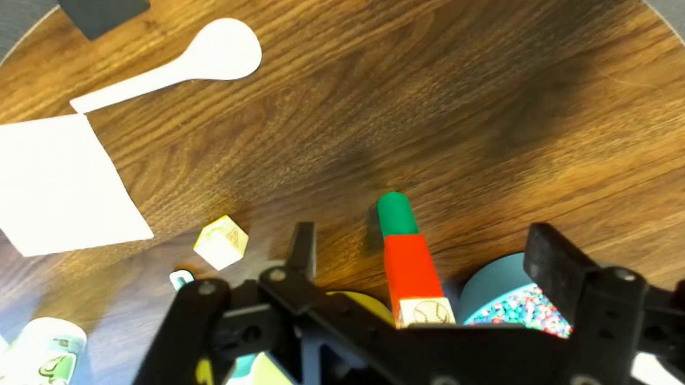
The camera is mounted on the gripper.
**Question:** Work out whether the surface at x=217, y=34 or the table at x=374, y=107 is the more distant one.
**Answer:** My answer is the table at x=374, y=107.

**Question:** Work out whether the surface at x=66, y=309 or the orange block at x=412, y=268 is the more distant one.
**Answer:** My answer is the surface at x=66, y=309.

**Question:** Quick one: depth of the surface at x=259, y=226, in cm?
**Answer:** About 36 centimetres from the camera.

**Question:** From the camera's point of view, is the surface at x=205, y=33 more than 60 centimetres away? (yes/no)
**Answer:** no

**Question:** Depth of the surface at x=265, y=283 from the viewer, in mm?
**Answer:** It's about 111 millimetres away.

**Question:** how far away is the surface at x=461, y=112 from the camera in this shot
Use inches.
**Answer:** It's about 12 inches away.

